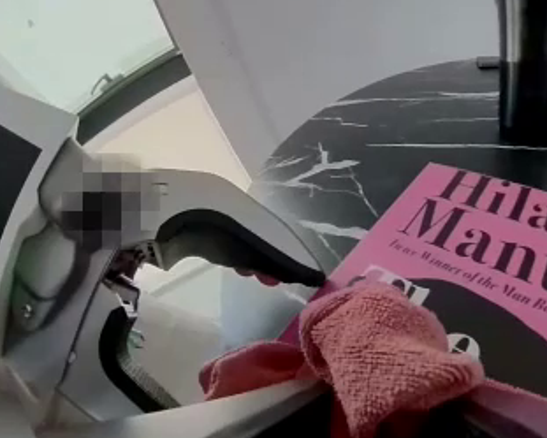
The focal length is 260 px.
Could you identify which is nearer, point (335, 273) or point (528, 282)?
point (528, 282)

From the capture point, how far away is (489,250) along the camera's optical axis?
110 millimetres

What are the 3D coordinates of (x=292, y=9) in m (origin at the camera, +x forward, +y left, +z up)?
(0.558, -0.009, 0.485)

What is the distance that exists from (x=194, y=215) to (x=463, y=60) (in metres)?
0.627

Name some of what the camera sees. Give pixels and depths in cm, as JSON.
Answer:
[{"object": "red cloth", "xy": [377, 357], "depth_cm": 6.5}, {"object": "black bottle", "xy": [537, 23], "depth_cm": 12.2}]

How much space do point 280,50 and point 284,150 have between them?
1.210ft

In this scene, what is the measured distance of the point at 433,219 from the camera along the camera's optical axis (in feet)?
0.479

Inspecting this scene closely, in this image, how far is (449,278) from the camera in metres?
0.113

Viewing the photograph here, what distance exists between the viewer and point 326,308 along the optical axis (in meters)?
0.092

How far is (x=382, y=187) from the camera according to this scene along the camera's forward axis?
238 mm

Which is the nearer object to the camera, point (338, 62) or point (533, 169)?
point (533, 169)

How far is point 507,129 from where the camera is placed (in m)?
0.203

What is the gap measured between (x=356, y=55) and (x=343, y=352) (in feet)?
2.351

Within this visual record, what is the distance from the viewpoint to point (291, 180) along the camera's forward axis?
32.3cm

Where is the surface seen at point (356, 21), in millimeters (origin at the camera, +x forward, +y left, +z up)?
(558, -160, 484)

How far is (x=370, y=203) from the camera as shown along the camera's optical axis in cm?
23.0

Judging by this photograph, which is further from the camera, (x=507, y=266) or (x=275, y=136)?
(x=275, y=136)

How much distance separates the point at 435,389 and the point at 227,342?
170 millimetres
